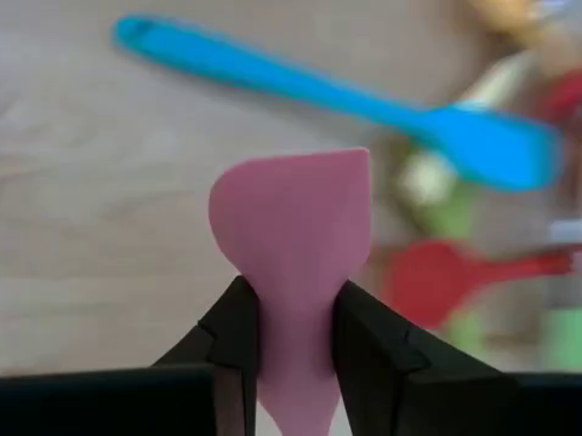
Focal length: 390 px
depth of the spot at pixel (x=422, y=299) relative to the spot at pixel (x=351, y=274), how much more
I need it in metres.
About 0.103 m further away.
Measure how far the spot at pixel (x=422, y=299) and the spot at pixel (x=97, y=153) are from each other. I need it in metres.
Estimated: 0.160 m.
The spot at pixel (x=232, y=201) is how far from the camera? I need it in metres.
I'd estimate 0.087 m.
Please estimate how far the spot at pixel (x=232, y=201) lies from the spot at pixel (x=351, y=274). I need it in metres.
roughly 0.032 m
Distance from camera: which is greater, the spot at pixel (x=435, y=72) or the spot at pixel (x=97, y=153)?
The more distant is the spot at pixel (x=435, y=72).
